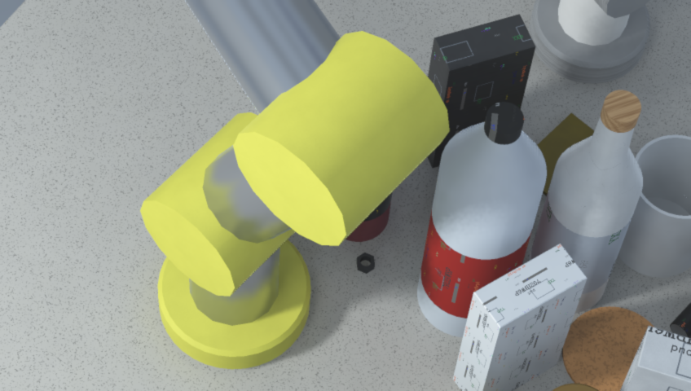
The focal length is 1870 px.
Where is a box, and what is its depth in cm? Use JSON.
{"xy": [479, 72], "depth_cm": 167.4}
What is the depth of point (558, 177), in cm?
158.1
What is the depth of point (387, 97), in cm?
129.8
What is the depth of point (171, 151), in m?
1.798
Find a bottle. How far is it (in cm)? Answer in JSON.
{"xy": [479, 214], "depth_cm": 151.6}
